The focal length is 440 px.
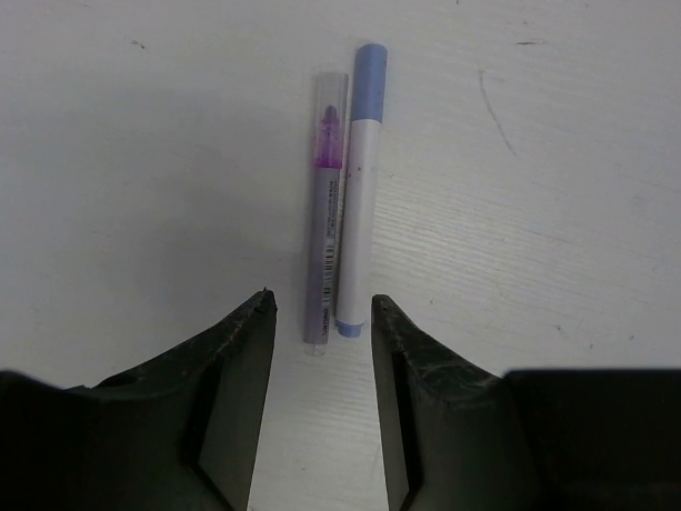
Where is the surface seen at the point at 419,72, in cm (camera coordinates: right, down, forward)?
(3.4, -7.9, 18.7)

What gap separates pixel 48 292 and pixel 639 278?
0.268 meters

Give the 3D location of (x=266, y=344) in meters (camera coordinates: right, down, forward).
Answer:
(-0.022, 0.027, 0.130)

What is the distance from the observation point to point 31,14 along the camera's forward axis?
6.88 inches

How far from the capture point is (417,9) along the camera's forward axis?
184 mm

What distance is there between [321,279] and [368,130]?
6.6cm

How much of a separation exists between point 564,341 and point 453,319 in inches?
2.17

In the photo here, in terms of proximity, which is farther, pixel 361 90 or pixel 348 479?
pixel 348 479

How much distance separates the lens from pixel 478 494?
4.6cm

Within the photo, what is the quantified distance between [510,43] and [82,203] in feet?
0.646

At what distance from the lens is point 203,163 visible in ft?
0.609

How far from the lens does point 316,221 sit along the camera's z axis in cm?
18.9

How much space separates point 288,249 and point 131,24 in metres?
0.113

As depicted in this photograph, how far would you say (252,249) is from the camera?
0.626 feet

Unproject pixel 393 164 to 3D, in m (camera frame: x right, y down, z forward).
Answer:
(0.023, -0.040, 0.191)

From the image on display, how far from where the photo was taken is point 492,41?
18.8 centimetres

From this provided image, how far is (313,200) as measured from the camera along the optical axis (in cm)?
19.0

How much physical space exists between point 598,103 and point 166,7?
0.191 m

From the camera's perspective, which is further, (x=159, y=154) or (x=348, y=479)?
(x=348, y=479)

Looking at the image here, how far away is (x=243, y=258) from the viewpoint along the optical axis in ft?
0.627
